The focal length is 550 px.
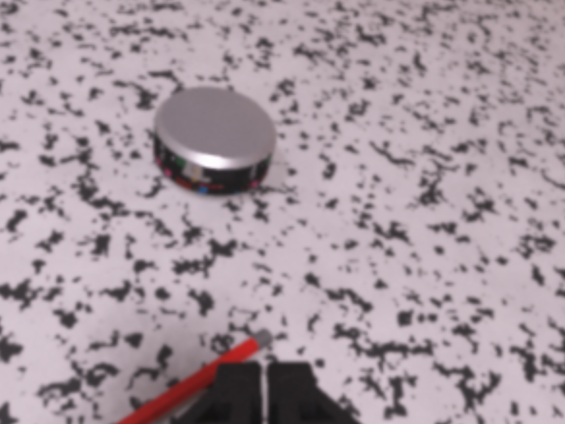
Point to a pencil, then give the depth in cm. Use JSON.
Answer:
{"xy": [180, 392], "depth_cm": 26.6}

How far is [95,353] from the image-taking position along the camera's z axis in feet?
0.92

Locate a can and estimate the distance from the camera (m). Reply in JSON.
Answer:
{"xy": [213, 142], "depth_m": 0.364}

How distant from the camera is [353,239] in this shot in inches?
15.02

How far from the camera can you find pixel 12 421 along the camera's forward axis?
24.5cm

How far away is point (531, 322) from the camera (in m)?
0.37

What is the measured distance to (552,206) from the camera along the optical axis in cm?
45.9

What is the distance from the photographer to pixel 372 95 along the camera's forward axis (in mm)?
512

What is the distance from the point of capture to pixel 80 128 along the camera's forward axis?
39.6cm
